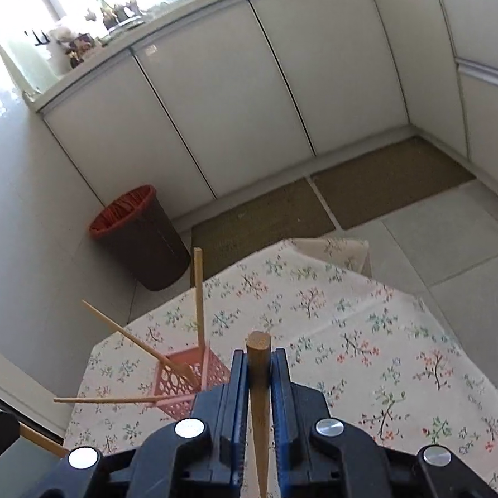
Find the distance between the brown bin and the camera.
98.3 centimeters
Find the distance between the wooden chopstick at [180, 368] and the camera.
41.5 centimeters
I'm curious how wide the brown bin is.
21.2 centimeters
